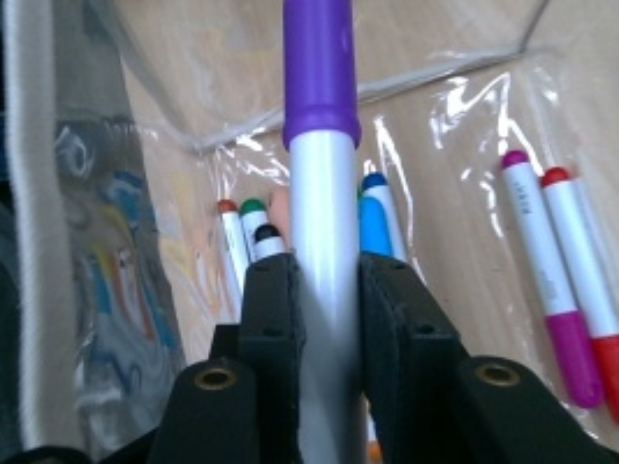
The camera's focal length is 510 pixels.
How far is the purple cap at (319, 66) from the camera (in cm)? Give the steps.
Actual size ≈ 1.8 cm
Opposite edges: (283, 66), (353, 66)
Size in the image = 353 − 283 = 70 px
Distance = focal length × actual size ÷ size in the image = 510 × 1.8 ÷ 70 = 13.1 cm
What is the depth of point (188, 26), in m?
0.323
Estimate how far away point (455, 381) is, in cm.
7.3
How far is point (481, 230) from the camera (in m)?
0.275
